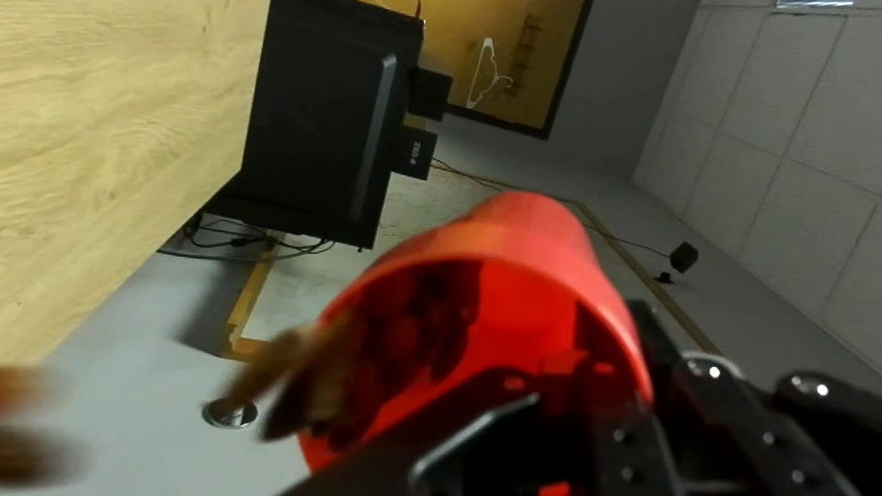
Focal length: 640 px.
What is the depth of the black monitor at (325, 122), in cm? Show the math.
True size ~ 34.2 cm
Edges: (292, 233), (363, 2)
Size in the image = sqrt((363 - 292)**2 + (233 - 2)**2) = 242 px
Distance = focal length * true size / size in the image = 640 * 34.2 / 242 = 90.4 cm
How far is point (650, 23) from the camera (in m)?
2.910
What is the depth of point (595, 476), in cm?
9.0
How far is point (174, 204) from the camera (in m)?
0.581
